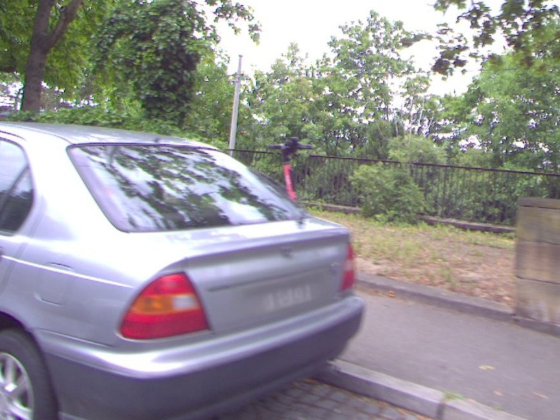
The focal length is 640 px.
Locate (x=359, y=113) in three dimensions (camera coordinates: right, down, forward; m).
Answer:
(5.04, -5.91, 40.28)

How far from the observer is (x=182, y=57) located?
8.31m

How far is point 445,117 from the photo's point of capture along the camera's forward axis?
32.5m

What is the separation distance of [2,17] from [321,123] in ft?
62.9

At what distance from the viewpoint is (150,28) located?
8126mm

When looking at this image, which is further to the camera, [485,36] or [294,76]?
[294,76]

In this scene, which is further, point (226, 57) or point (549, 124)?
point (226, 57)

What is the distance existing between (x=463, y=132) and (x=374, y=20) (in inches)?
339

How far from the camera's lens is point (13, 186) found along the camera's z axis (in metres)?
3.15

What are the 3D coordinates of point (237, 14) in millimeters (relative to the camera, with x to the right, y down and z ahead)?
(-744, -3427, 11752)

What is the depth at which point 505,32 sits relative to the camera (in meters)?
8.24

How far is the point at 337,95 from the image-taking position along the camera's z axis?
33.5 metres

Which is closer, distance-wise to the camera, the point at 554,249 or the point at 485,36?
the point at 554,249

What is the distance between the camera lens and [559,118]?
25.1 metres

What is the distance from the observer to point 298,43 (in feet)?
119

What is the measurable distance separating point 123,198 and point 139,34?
453 cm

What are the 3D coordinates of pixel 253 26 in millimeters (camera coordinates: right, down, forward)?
(-484, -3351, 12209)

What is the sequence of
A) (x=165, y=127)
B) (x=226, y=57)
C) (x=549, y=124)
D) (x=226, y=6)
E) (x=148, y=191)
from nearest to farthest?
1. (x=148, y=191)
2. (x=165, y=127)
3. (x=226, y=6)
4. (x=549, y=124)
5. (x=226, y=57)

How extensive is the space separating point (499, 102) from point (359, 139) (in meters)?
12.3

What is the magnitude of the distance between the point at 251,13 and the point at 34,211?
9.46 meters

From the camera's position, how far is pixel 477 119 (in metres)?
30.8

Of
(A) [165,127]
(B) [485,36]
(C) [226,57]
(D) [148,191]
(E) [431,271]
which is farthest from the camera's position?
(C) [226,57]

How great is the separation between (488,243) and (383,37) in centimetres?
2852
